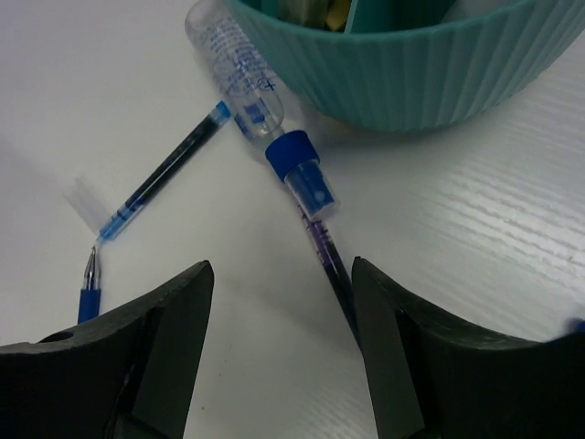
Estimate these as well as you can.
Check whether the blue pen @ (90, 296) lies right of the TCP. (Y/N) N
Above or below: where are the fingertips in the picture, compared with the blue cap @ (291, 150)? below
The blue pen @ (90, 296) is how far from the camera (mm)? 215
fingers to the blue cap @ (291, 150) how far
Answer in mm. 55
